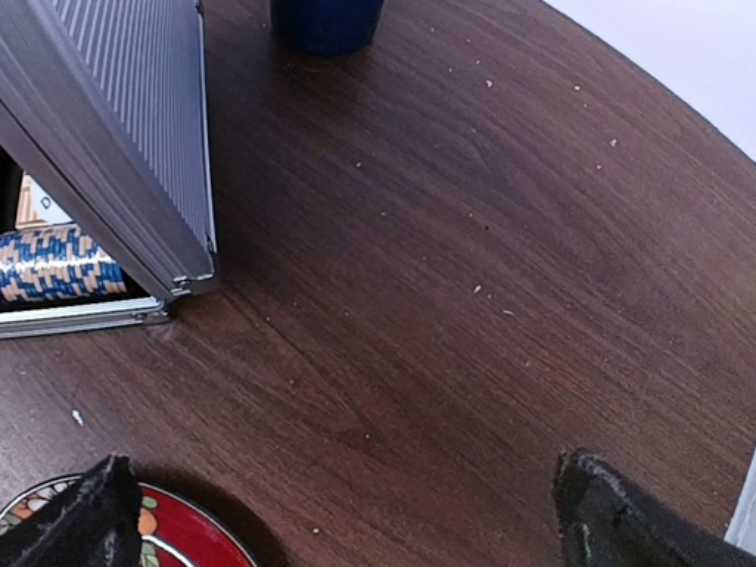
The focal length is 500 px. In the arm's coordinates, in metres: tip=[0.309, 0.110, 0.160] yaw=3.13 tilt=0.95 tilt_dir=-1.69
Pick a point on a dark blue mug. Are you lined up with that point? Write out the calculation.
Dark blue mug: at (323, 11)
Going straight down, the gripper lands at: (307, 489)
Offset right in the picture ≈ 0.001 m
Offset up in the picture ≈ 0.283 m
Picture right, in the arm's axes = (cos(yaw), sin(yaw)) = (cos(3.13), sin(3.13)) = (-1.000, 0.012)
Picture up, in the arm's axes = (-sin(yaw), cos(yaw)) = (-0.012, -1.000)
Move = offset right × picture right + offset up × picture up = 0.001 × (-1.000, 0.012) + 0.283 × (-0.012, -1.000) = (-0.004, -0.283) m
New position = tip + move = (0.309, 0.110) + (-0.004, -0.283) = (0.305, -0.173) m
Length of the move = √((-0.004)² + (-0.283)²) = 0.283 m
Lined up (within 0.02 m)? 0.283 ≥ 0.02, so no
